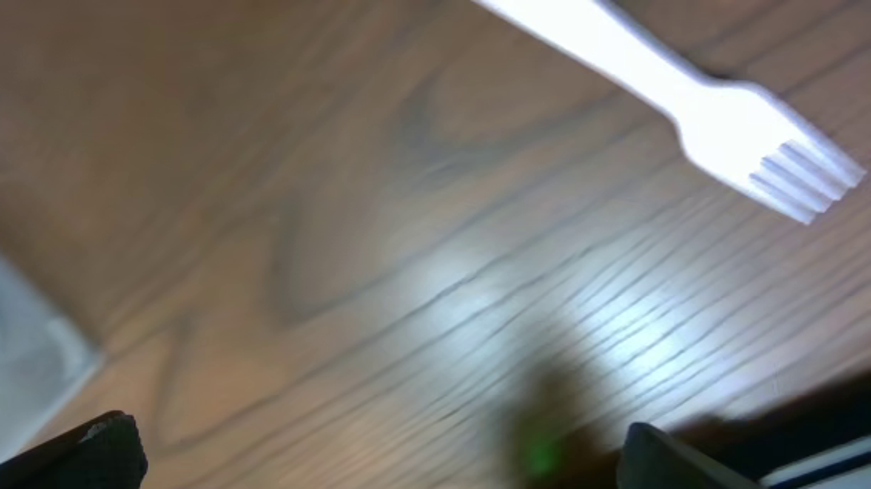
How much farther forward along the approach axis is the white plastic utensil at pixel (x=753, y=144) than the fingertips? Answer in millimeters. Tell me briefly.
About 99mm.
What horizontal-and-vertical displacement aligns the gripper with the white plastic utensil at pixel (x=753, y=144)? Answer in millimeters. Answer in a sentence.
You'd go 127mm to the right and 42mm up.
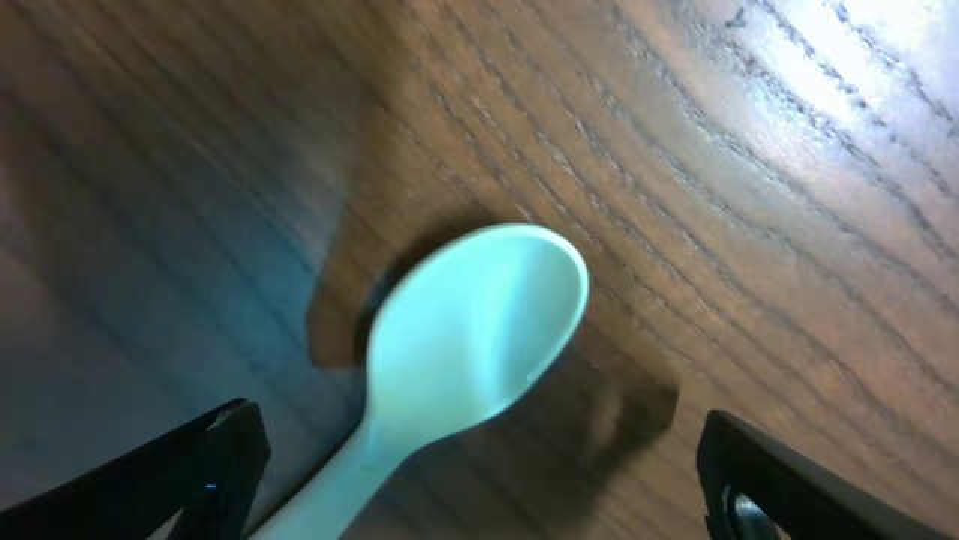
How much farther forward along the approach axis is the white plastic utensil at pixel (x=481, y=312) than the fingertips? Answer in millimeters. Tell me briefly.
About 9mm.
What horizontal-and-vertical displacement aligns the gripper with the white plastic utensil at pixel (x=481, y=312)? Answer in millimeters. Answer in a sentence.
You'd go 1mm to the right and 25mm up.
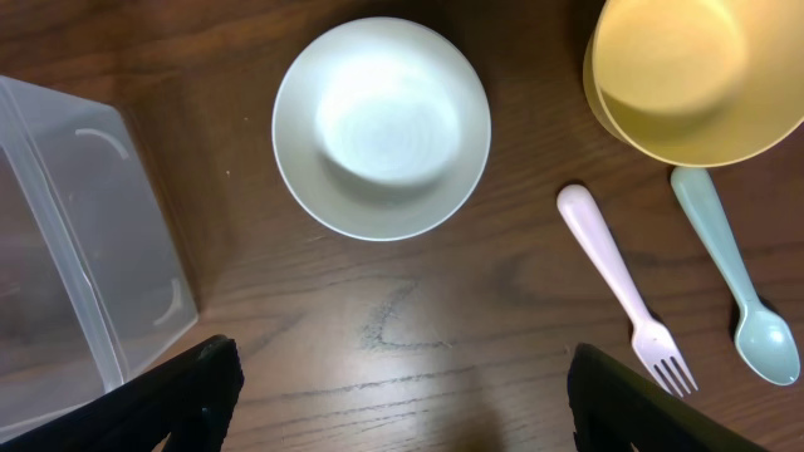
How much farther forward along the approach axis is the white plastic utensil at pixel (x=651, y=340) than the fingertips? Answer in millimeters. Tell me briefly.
About 146mm.
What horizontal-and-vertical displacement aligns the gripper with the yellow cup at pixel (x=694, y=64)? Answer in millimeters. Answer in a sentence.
You'd go 180mm to the right and 58mm up.
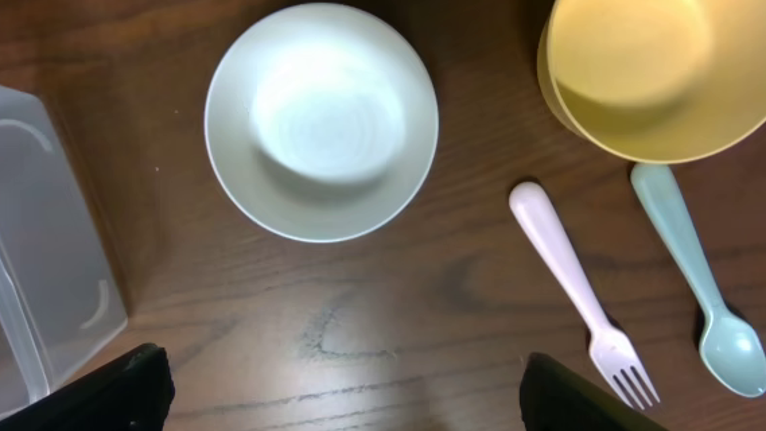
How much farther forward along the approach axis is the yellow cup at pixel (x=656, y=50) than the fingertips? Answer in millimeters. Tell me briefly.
About 196mm.
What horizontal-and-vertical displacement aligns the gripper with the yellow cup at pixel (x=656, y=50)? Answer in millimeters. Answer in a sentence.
You'd go 180mm to the right and 59mm up.
